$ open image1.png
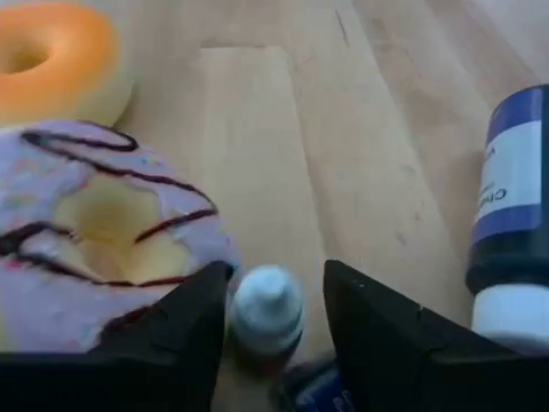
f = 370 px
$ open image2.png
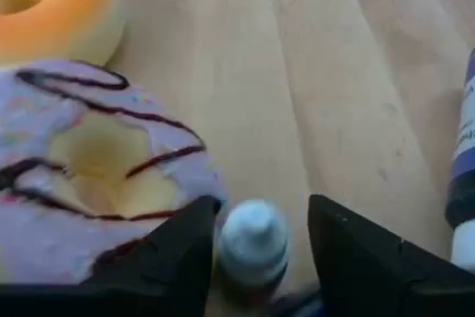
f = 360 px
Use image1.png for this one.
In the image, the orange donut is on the left.
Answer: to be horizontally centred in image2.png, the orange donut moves right.
